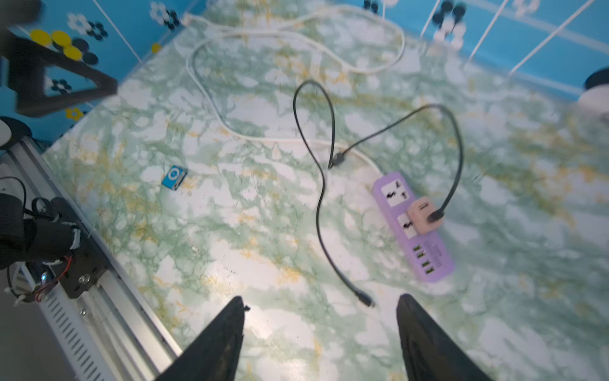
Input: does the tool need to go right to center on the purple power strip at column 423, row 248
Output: Yep
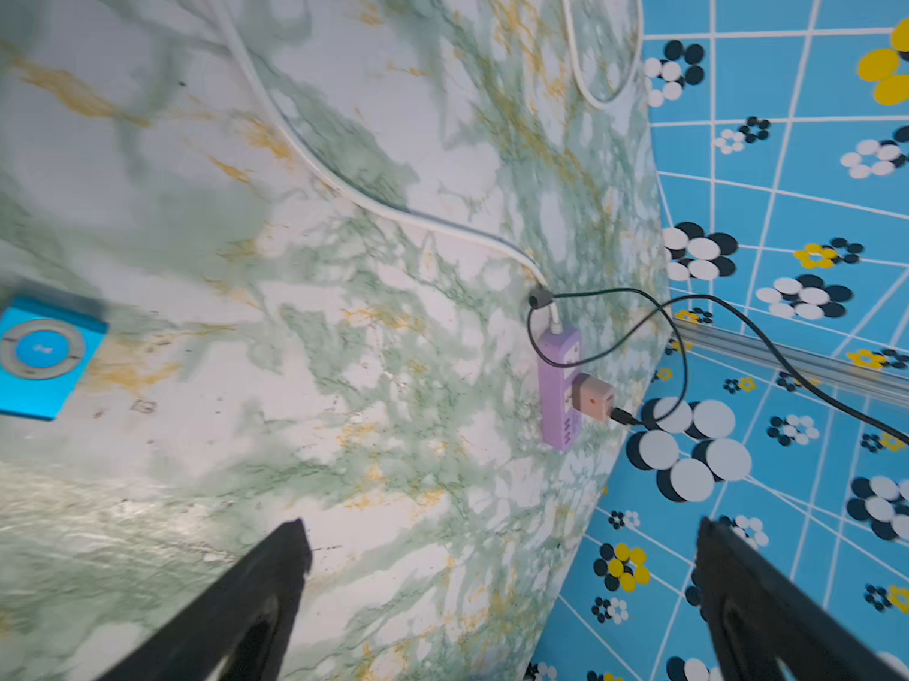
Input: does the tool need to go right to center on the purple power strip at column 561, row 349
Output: Yep
